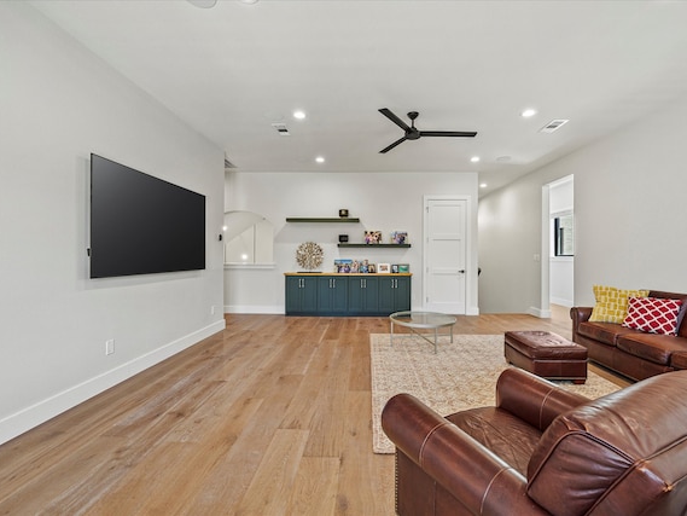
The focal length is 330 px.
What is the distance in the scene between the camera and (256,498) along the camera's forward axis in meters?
1.61

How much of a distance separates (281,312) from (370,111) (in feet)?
13.8

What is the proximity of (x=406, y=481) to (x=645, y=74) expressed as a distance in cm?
397

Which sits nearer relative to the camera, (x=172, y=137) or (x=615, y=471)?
(x=615, y=471)

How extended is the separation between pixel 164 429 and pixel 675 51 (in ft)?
16.0

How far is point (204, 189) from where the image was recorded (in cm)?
463

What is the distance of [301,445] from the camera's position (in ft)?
6.69

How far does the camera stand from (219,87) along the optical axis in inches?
131

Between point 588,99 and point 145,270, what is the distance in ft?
16.2

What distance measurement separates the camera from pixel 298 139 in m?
4.71

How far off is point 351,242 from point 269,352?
314 centimetres

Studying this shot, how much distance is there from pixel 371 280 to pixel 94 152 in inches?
174

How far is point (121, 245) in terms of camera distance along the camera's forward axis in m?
3.05

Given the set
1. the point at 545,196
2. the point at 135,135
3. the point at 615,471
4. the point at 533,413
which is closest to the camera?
the point at 615,471

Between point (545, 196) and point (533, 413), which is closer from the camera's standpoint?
point (533, 413)

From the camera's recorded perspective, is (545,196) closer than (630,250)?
No

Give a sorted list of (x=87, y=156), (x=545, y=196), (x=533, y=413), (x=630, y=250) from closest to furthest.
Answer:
(x=533, y=413)
(x=87, y=156)
(x=630, y=250)
(x=545, y=196)

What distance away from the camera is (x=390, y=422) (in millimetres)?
1191

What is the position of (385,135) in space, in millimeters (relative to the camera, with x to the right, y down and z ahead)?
(597, -1688, 4492)

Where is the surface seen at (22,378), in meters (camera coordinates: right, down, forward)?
(-2.14, 0.81, 2.30)

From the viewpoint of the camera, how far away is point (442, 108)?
3.62 meters

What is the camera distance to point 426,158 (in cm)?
552

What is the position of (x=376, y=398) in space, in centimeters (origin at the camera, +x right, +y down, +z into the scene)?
(27, 114, 265)
